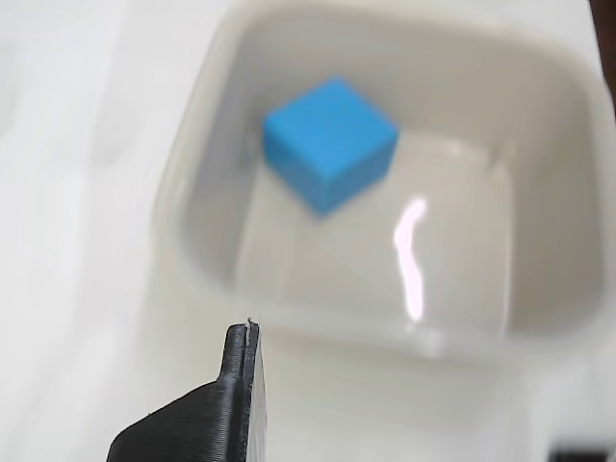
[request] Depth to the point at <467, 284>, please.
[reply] 34.5 cm.
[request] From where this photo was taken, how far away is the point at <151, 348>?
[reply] 31.5 cm.
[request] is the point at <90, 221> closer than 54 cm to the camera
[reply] Yes.
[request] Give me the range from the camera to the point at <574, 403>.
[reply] 31.9 cm.
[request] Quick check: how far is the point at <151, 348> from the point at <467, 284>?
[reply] 16.6 cm.
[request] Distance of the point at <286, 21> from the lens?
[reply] 30.6 cm.
